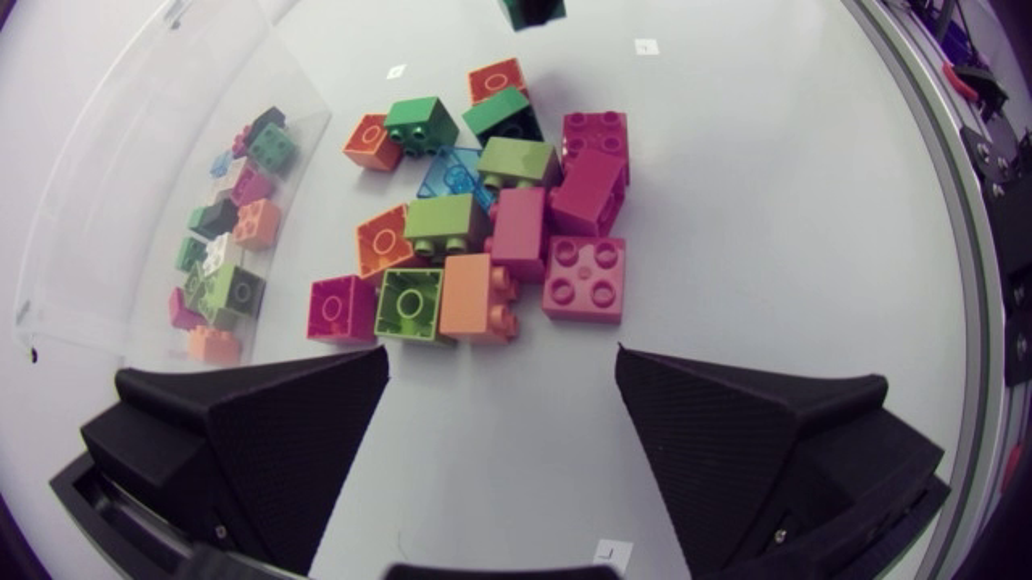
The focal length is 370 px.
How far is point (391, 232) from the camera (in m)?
0.176
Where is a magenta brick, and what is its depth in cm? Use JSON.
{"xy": [586, 200], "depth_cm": 13.7}
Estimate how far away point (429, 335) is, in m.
0.155
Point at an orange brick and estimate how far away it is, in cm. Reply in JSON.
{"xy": [481, 289], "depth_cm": 13.8}
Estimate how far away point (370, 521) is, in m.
0.146
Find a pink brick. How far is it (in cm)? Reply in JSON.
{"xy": [582, 297], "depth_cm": 13.7}
